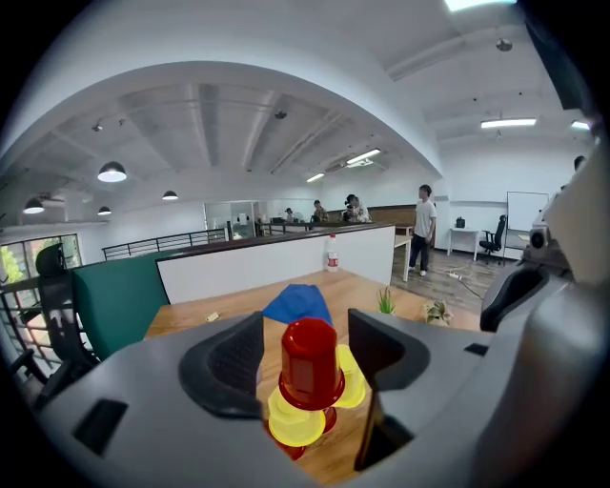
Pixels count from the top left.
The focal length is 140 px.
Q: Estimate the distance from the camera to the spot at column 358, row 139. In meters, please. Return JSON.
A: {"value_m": 3.37}
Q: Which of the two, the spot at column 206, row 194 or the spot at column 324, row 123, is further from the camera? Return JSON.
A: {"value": "spot at column 206, row 194"}
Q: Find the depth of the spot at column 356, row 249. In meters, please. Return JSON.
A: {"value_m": 1.04}
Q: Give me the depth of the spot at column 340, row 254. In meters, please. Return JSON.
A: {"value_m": 0.95}
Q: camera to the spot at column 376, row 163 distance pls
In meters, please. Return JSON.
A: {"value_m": 3.95}
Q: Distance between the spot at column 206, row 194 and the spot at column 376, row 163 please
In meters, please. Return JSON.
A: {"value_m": 5.84}
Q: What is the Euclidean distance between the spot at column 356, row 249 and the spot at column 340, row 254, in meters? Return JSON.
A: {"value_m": 0.17}
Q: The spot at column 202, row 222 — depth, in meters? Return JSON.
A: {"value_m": 4.53}
